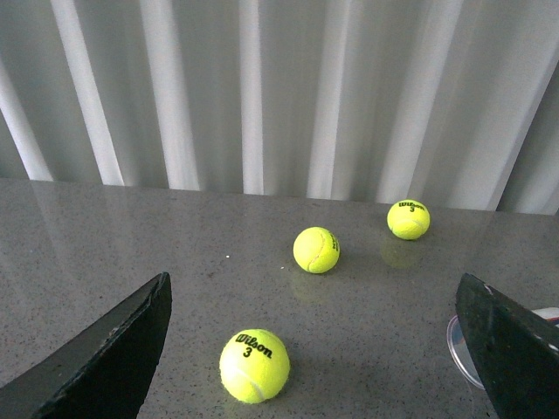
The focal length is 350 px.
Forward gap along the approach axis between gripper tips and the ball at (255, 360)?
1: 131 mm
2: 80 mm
1
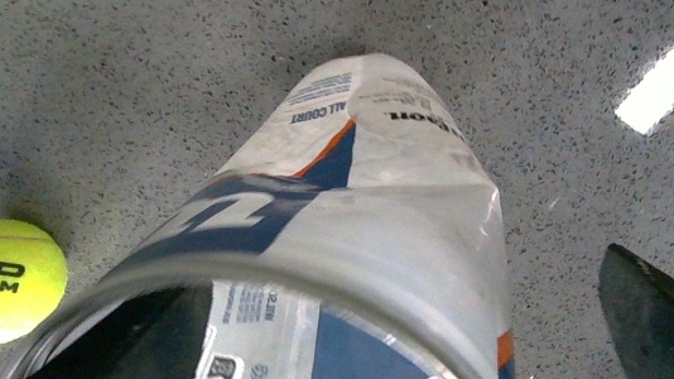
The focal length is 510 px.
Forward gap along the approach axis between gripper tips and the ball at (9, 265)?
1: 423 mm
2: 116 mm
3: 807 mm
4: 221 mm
2
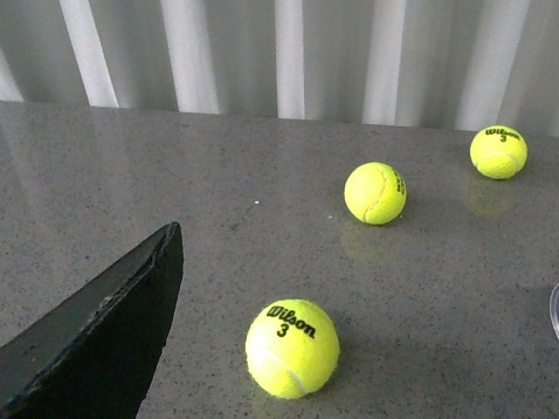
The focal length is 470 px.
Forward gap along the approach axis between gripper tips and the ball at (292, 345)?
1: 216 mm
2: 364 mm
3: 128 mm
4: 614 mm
3
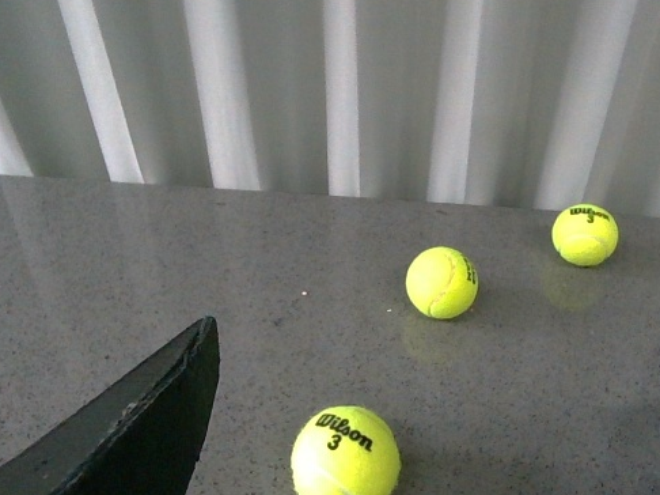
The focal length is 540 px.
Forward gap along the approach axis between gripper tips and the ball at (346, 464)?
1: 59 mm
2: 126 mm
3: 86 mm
2
